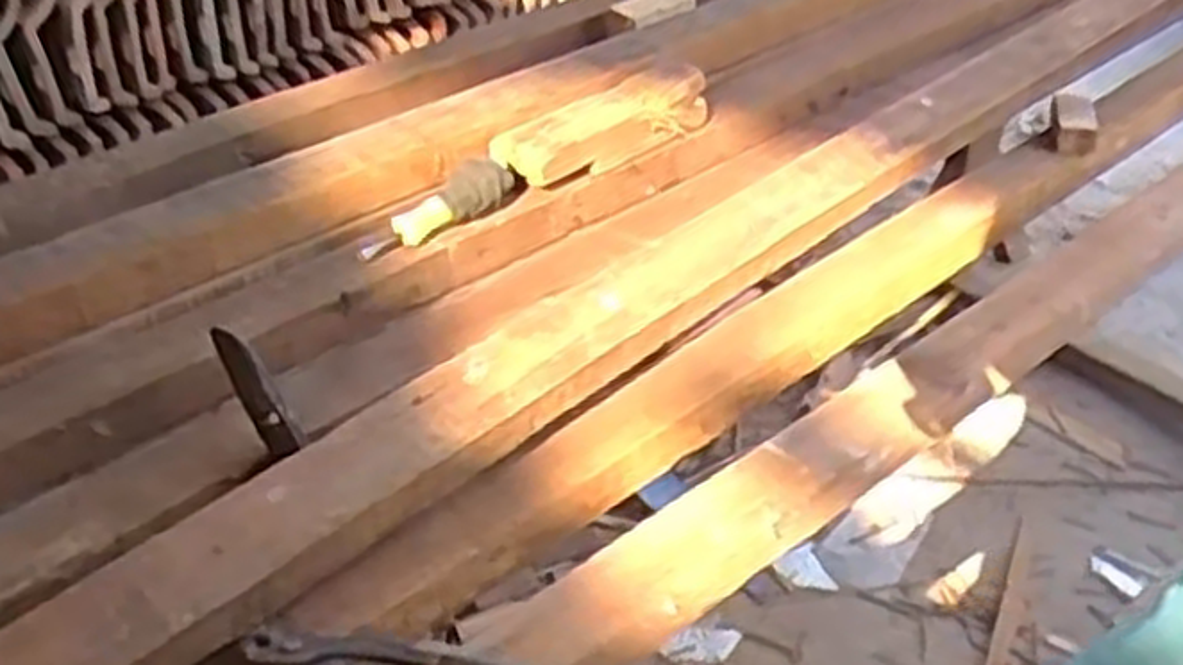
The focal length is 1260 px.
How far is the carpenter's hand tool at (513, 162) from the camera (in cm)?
100.8
